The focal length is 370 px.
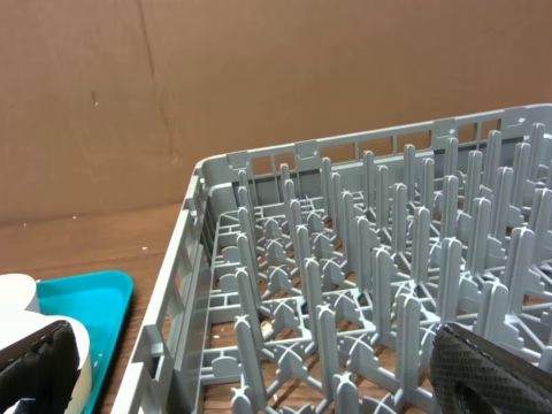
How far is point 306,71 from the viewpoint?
0.56 metres

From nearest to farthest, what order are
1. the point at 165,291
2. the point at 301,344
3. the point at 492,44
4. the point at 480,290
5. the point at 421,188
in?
1. the point at 165,291
2. the point at 301,344
3. the point at 480,290
4. the point at 421,188
5. the point at 492,44

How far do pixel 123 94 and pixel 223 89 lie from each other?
15.6cm

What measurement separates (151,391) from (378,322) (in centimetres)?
18.9

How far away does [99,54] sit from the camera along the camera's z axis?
53.4 cm

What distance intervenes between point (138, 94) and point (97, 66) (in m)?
0.07

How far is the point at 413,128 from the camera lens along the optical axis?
1.668ft

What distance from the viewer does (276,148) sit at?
0.52 m

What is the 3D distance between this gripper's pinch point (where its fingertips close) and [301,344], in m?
0.24

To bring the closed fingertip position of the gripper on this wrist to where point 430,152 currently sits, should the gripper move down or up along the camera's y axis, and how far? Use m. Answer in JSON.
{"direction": "up", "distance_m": 0.108}

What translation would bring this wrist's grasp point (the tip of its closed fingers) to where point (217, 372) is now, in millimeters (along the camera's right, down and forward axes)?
(-41, 100, 205)

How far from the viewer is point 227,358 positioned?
0.30 meters

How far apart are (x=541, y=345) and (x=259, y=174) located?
0.38 m

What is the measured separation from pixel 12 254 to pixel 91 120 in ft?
0.81

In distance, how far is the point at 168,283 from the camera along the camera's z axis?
0.822 ft

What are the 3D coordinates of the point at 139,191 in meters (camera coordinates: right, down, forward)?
(-0.237, -0.027, 0.635)

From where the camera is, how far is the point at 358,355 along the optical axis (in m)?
0.29

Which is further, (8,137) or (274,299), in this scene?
(8,137)

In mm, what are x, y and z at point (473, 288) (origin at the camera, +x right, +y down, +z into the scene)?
(174, 72, 339)

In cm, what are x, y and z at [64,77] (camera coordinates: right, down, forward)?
(-32.2, -19.8, 54.6)

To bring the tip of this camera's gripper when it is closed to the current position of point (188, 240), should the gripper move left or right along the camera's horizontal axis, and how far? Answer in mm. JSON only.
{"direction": "left", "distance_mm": 75}

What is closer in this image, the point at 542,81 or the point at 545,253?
the point at 545,253

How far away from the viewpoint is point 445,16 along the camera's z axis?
53.1cm

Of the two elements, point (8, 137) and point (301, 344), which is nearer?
point (301, 344)

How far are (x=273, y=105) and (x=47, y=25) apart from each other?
347 mm

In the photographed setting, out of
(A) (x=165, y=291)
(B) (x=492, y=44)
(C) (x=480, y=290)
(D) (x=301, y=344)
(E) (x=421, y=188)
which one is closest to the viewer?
(A) (x=165, y=291)

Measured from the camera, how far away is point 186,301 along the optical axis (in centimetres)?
29.8
